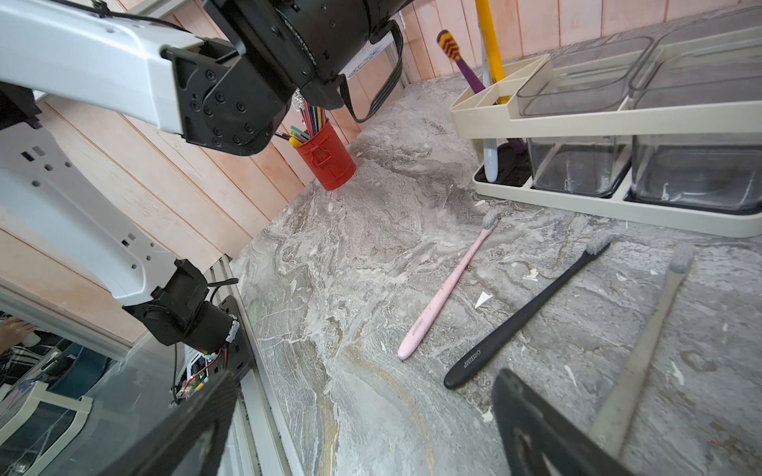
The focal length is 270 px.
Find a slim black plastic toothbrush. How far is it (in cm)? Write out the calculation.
Location: (524, 317)
Opposite edges: (445, 387), (613, 236)
Size in pixels = sqrt((613 - 445)^2 + (387 - 236)^2) = 226 px
Real size: about 18.8 cm
Distance = focal length * real size / size in pixels = 270 * 18.8 / 226 = 22.5 cm
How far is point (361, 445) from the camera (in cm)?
23.7
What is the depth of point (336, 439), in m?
0.252
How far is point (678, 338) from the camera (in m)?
0.175
